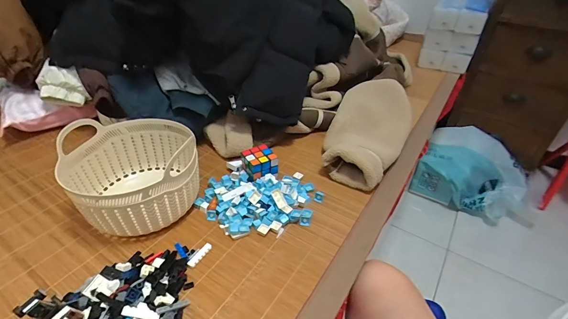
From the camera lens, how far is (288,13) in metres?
0.82

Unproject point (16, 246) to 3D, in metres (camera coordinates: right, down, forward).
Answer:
(-0.460, 0.150, 0.528)

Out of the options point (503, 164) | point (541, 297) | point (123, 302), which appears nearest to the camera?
point (123, 302)

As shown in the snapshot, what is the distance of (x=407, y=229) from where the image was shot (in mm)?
1214

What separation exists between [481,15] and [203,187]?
118.8cm

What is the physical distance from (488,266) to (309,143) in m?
0.81

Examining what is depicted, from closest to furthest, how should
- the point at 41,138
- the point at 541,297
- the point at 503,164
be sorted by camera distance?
the point at 41,138 < the point at 541,297 < the point at 503,164

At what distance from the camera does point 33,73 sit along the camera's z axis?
0.77 meters

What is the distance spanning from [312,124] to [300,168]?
0.17m

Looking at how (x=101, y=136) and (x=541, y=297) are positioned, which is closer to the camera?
(x=101, y=136)

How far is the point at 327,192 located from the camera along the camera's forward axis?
656 mm

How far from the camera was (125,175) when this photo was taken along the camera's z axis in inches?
26.37

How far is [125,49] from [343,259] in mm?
645

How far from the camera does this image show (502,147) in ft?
4.55

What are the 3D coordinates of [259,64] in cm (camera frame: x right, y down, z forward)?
(-6.0, -23.1, 74.9)

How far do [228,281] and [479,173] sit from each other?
1209 millimetres

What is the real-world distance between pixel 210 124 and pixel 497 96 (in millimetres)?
1238

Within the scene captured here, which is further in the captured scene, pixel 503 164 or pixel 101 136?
pixel 503 164

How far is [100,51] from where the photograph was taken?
721mm

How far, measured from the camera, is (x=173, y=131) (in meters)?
0.65

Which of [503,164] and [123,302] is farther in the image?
[503,164]

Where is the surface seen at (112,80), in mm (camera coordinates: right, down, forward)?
(-392, -181, 703)

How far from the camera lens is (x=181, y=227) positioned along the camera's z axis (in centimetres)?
56.8
